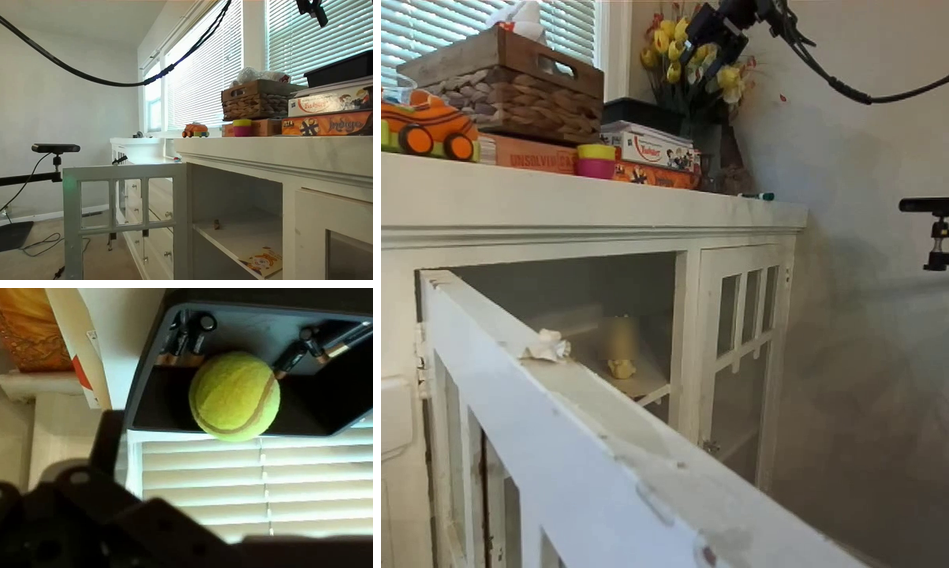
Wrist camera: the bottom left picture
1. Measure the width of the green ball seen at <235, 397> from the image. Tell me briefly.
6.3 cm wide.
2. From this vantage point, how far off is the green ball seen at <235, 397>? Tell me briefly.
That's 32.4 cm.
